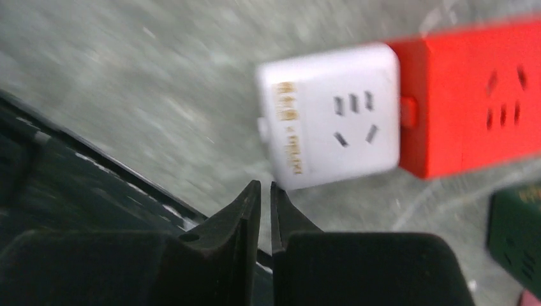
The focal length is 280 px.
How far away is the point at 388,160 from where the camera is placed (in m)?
0.123

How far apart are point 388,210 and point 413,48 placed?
0.402 ft

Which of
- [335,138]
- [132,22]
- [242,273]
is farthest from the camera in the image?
[132,22]

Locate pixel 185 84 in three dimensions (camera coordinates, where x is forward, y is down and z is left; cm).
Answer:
(16.6, -4.0, 5.4)

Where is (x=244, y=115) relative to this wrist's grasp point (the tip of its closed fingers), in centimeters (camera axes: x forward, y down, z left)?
(2.3, -4.1, 1.4)

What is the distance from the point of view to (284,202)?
10.9 centimetres

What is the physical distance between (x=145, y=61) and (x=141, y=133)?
4.5cm

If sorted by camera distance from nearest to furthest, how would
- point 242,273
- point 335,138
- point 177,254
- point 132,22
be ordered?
point 177,254 < point 242,273 < point 335,138 < point 132,22

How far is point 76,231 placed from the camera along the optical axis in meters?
0.194

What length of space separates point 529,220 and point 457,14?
0.423 feet

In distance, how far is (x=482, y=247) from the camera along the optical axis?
8.17 inches

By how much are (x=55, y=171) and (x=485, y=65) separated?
244 millimetres

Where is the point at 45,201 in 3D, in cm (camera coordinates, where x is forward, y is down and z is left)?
(18.6, 3.4, 15.7)

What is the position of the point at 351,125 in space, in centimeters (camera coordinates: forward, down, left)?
(11.9, -1.1, -3.3)

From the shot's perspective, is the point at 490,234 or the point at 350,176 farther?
the point at 490,234

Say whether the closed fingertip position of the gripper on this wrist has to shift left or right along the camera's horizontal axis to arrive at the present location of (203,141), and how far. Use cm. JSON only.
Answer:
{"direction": "left", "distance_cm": 4.1}

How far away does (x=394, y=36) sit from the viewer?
0.519ft

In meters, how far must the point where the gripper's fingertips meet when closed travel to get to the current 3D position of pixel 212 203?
0.060

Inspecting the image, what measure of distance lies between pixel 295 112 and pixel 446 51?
0.062 metres

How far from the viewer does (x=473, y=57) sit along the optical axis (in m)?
0.105

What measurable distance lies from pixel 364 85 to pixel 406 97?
0.023m

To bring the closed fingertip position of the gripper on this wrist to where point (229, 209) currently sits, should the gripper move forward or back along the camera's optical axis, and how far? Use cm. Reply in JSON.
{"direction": "back", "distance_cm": 4.8}

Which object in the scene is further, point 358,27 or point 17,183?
point 17,183

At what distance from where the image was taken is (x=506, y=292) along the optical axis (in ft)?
0.729

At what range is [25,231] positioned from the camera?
19.0cm

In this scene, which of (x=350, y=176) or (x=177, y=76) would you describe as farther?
(x=177, y=76)

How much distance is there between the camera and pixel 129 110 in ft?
0.560
